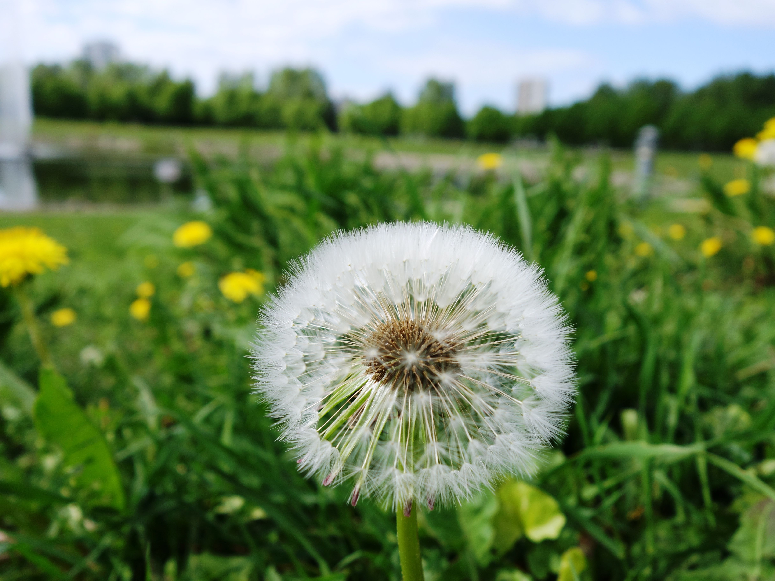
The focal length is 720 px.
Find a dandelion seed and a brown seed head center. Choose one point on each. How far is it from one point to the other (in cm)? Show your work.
Dandelion seed: at (415, 362), depth ≈ 9.8 cm
Brown seed head center: at (409, 356), depth ≈ 9.8 cm
Difference across the image ≈ 0.1 cm
Depth difference = 9.8 − 9.8 = 0.0 cm
Total distance = √(difference across the image² + depth difference²) = √(0.1² + 0.0²) = 0.1 cm
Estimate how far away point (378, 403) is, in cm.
9.8
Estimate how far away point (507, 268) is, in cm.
10.0
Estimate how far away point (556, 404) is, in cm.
9.8
